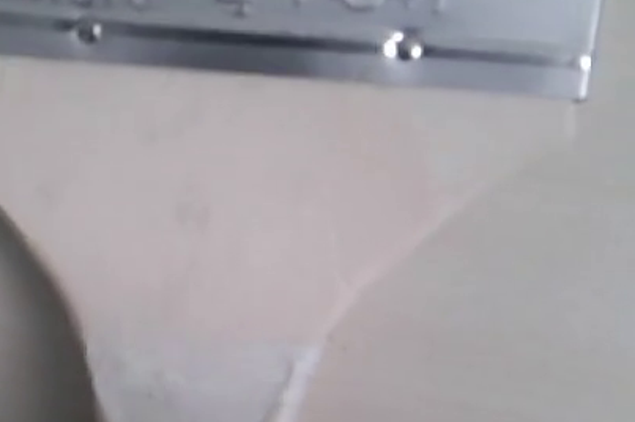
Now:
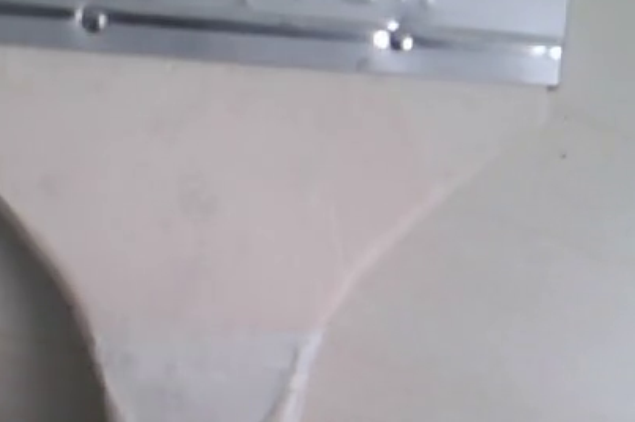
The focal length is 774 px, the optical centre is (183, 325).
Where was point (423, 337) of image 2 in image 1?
[357, 309]
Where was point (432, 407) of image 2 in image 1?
[379, 381]
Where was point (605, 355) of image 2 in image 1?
[573, 306]
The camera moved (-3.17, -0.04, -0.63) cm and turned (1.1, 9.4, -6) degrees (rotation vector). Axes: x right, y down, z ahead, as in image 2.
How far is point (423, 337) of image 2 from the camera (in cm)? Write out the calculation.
Match in image 1: (357, 309)
Lens distortion: small
Corrected for the turn = (357, 309) rotated by (-1.1, -9.4, 6) degrees = (227, 335)
Parallax in x = 227 − 423 = -196 px
Pixels from centre = 227 − 183 = 44 px
Depth = (focal length × move right − pixels from centre × move ahead) / parallax = (774 × (-3.17) − 44 × (-0.63)) / (-196) = (-2453.58 − (-27.72)) / (-196) = -2425.86 / (-196) = 12.4 cm
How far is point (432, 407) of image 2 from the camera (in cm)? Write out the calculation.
Match in image 1: (379, 381)
Lens distortion: small
Corrected for the turn = (379, 381) rotated by (-1.1, -9.4, 6) degrees = (241, 407)
Parallax in x = 241 − 432 = -191 px
Pixels from centre = 241 − 183 = 58 px
Depth = (focal length × move right − pixels from centre × move ahead) / parallax = (774 × (-3.17) − 58 × (-0.63)) / (-191) = (-2453.58 − (-36.54)) / (-191) = -2417.04 / (-191) = 12.7 cm
